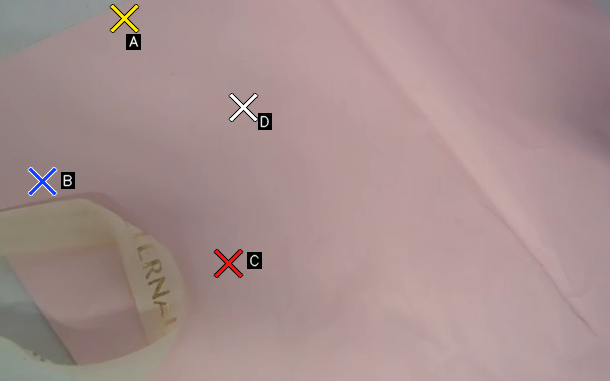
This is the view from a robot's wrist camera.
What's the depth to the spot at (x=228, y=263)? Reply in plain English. Maybe 0.227 m.
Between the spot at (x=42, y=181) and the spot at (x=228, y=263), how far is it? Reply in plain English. I get 0.105 m.
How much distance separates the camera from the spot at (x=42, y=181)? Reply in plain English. The depth is 0.203 m.
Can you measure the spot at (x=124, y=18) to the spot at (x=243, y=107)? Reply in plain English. Straight line: 0.089 m.
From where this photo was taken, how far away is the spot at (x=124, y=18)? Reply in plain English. Its depth is about 0.249 m.
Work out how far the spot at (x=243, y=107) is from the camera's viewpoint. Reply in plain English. I'd estimate 0.261 m.
